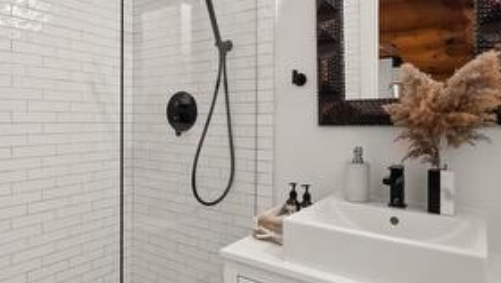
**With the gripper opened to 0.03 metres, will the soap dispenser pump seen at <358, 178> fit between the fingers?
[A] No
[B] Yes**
[A] No

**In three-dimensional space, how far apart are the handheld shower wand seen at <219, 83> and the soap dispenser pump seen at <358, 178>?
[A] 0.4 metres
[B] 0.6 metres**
[B] 0.6 metres

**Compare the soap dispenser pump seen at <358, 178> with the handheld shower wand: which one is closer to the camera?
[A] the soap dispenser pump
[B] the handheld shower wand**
[A] the soap dispenser pump

